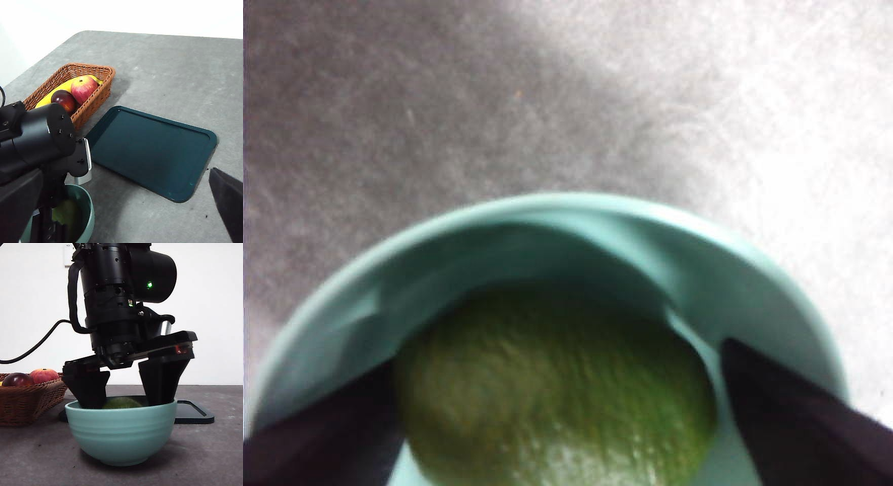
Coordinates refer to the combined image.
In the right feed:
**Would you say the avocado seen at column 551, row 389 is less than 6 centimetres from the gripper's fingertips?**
Yes.

